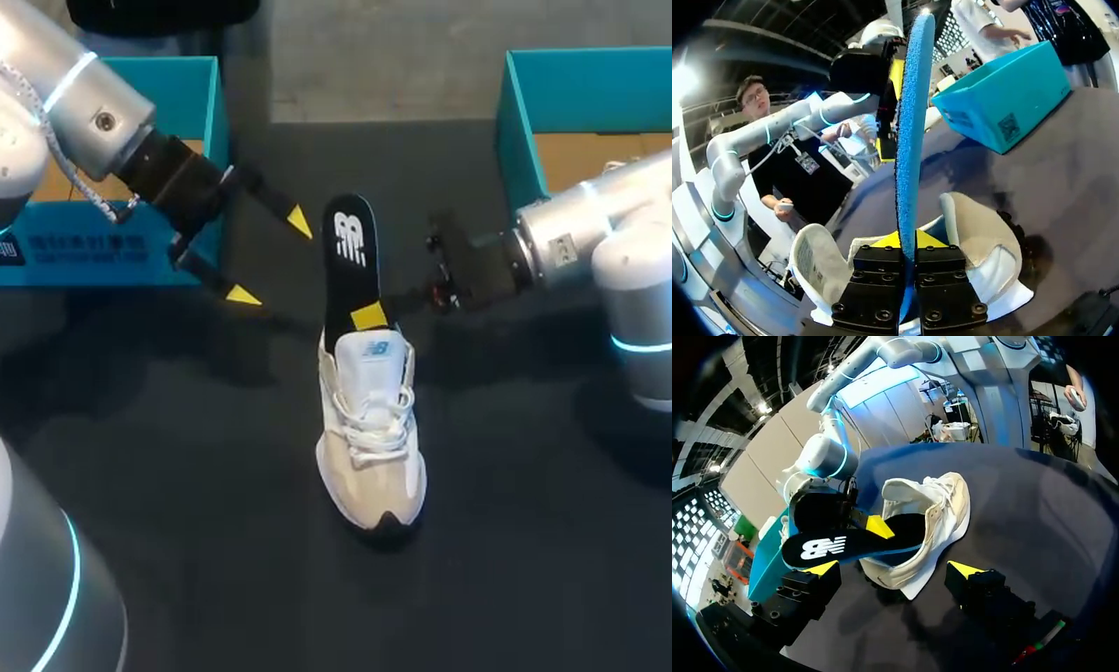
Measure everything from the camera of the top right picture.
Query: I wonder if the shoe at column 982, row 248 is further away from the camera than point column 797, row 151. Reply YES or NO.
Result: NO.
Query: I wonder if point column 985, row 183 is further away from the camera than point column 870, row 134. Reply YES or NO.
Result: NO.
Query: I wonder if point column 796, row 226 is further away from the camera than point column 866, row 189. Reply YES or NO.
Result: YES.
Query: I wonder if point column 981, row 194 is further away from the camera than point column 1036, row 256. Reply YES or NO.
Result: YES.
